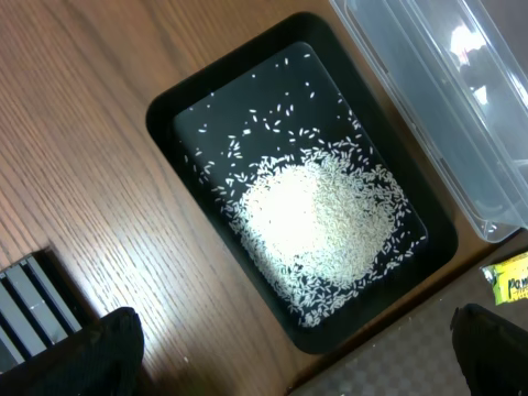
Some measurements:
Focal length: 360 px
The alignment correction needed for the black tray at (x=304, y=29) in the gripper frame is 8 mm right and 68 mm up.
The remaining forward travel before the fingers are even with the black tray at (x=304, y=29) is 312 mm.
